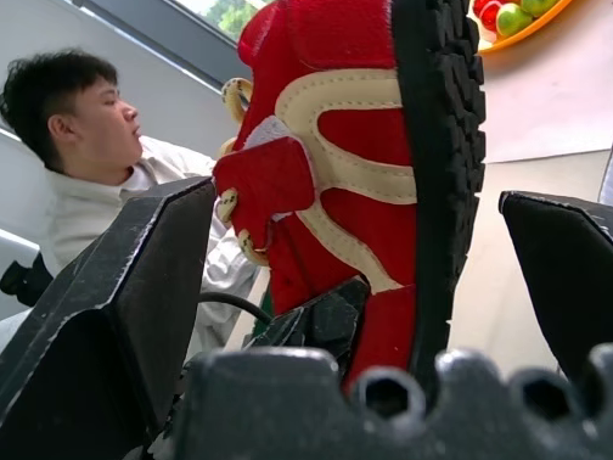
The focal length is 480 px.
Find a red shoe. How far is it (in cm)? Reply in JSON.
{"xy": [348, 177], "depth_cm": 13.0}
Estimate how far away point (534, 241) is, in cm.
9.3
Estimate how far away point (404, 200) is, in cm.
12.1
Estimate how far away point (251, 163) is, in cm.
14.5
